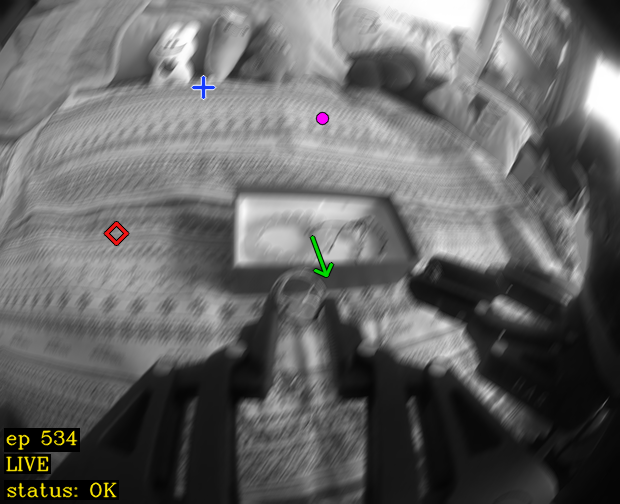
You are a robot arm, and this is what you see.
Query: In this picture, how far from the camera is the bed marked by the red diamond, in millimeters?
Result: 197
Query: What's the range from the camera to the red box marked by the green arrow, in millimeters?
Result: 203
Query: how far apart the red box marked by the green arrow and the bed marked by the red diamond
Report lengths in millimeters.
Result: 219
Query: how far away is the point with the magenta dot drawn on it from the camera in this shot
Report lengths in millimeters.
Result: 402
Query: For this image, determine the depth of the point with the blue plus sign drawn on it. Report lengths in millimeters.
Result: 367
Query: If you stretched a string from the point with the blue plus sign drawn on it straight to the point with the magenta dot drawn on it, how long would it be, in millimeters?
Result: 246
